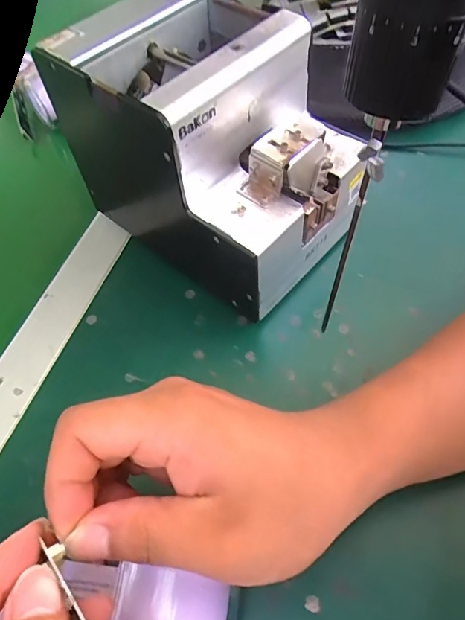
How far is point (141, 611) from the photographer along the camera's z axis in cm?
20.0

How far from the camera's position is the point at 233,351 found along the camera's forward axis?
0.318m

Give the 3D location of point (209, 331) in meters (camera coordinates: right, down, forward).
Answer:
(-0.016, 0.015, 0.329)

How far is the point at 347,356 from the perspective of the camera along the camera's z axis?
31.1 centimetres

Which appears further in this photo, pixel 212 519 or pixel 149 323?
pixel 149 323

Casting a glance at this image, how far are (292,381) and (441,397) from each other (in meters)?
0.101

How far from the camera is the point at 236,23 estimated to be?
0.303 metres

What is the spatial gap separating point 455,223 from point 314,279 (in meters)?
0.131

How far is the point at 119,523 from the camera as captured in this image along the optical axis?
0.180 metres

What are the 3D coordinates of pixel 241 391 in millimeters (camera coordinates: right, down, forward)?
(6, 53, 305)

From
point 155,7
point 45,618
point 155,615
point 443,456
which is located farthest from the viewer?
point 155,7

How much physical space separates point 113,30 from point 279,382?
0.834 feet

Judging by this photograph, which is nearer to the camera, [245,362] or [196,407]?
[196,407]

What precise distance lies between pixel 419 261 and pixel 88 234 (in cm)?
27.1

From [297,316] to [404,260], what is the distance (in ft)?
0.350

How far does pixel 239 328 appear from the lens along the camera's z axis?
0.326 meters

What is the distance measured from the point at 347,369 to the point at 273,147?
0.487 feet

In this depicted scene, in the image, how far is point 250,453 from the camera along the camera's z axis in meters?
0.178

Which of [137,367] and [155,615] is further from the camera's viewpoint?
[137,367]

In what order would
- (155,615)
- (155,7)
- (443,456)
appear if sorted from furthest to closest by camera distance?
(155,7), (443,456), (155,615)

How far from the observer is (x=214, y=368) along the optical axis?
1.026ft

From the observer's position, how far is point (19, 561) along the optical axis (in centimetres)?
17.0

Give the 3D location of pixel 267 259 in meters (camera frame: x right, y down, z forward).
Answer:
(0.020, -0.030, 0.269)
